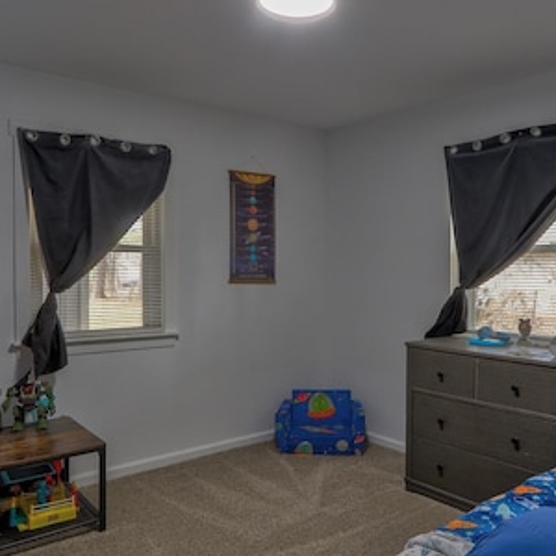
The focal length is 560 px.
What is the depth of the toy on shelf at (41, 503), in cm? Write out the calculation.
Opposite edges: (10, 520), (78, 502)
Real span ~ 35.4 cm
Apparent span = sqrt((78 - 10)**2 + (520 - 502)**2) = 70 px
Depth = focal length * real span / apparent span = 560 * 35.4 / 70 = 283.2 cm
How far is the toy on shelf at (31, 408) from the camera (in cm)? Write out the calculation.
Opposite edges: (1, 406), (55, 405)
Real span ~ 29.8 cm
Apparent span = sqrt((55 - 1)**2 + (406 - 405)**2) = 54 px
Depth = focal length * real span / apparent span = 560 * 29.8 / 54 = 309.0 cm
